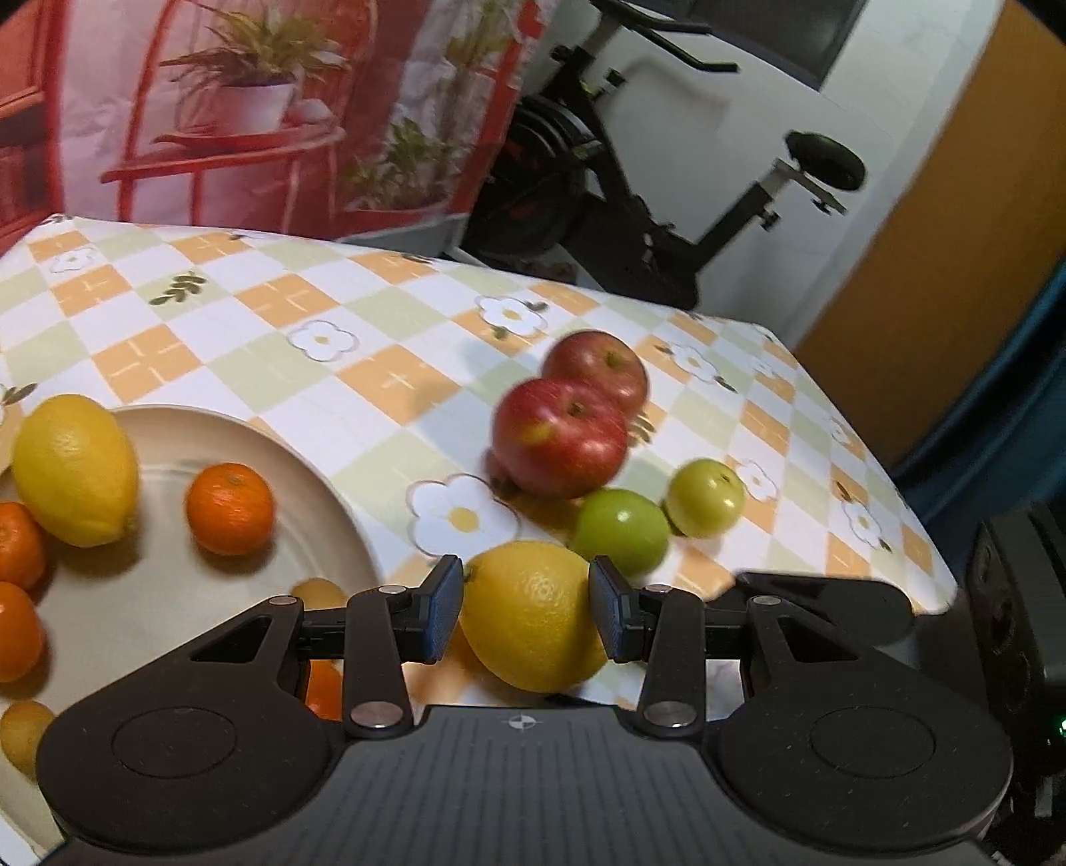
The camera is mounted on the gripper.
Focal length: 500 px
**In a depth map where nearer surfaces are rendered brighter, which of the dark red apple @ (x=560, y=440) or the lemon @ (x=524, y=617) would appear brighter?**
The lemon

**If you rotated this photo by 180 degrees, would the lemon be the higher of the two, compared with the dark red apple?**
Yes

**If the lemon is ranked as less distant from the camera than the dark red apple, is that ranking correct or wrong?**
Correct

